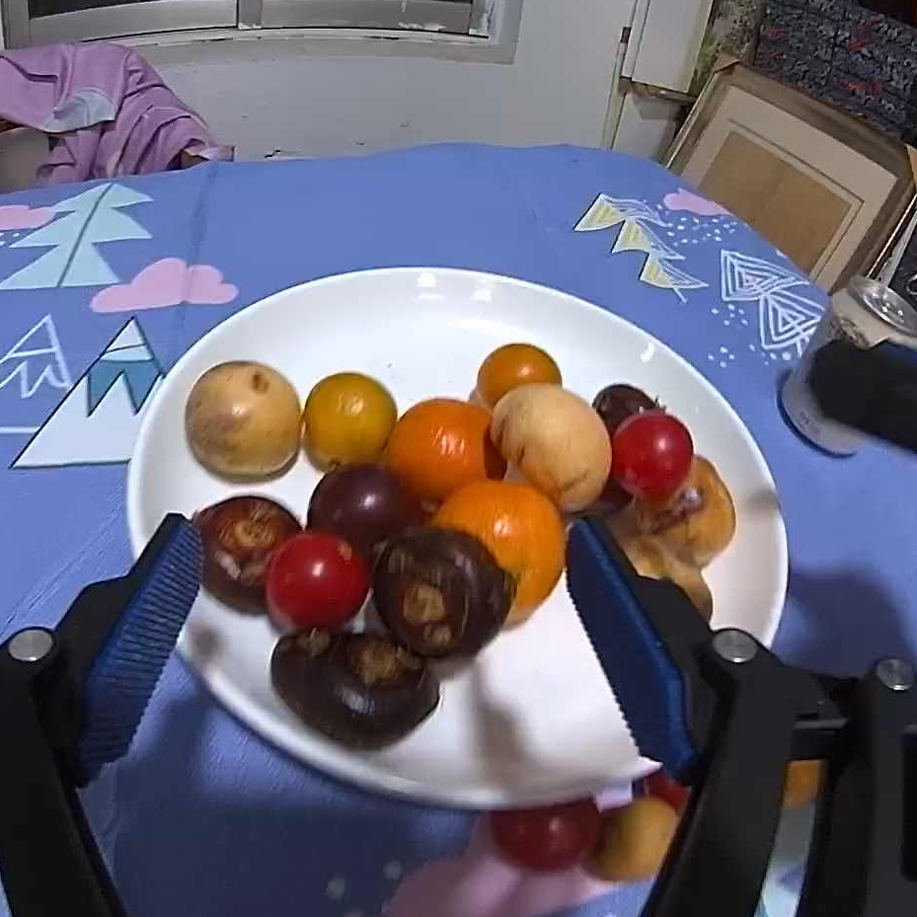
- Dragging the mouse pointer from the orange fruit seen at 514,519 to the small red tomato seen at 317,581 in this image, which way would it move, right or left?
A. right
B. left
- B.
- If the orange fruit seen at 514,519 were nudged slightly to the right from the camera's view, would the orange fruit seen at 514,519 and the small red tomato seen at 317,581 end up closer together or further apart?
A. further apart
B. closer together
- A.
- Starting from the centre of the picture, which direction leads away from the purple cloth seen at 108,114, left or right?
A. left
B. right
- B.
